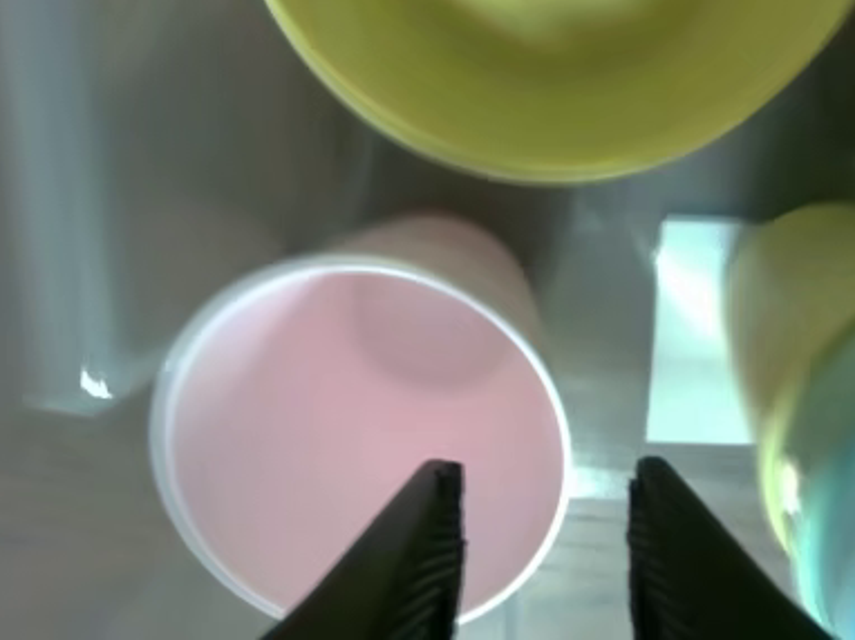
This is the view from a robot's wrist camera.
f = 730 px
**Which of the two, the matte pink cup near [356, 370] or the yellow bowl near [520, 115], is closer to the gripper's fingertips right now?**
yellow bowl

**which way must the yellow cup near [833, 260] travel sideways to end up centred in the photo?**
left

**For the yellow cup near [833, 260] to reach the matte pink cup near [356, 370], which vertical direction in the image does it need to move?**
down

